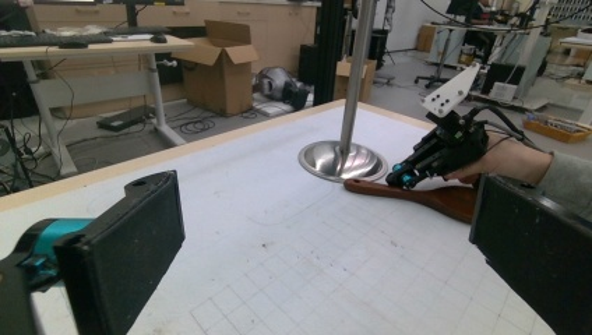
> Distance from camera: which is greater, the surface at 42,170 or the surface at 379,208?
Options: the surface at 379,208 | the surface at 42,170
the surface at 42,170
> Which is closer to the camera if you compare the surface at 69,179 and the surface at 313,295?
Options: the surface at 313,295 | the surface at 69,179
the surface at 313,295
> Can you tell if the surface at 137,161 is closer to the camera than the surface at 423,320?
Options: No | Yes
No
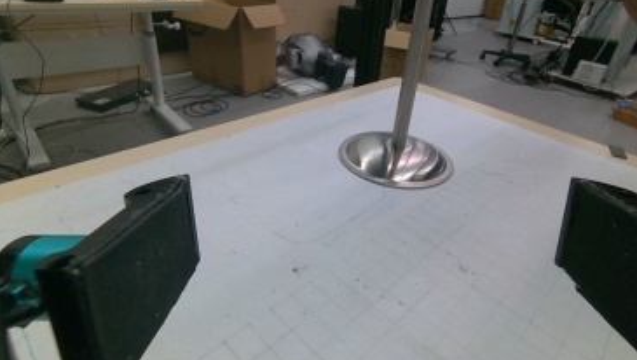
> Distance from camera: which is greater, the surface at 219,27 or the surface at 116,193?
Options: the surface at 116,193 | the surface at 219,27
the surface at 219,27
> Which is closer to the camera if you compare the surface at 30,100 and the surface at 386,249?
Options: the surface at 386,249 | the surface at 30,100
the surface at 386,249
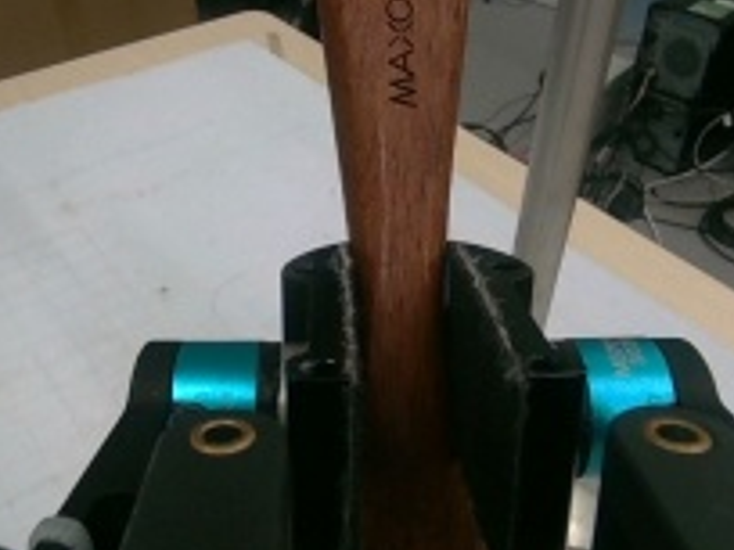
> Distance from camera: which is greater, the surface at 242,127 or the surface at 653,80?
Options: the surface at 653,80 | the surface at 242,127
the surface at 653,80
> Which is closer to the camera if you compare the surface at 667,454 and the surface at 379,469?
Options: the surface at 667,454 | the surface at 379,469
the surface at 667,454
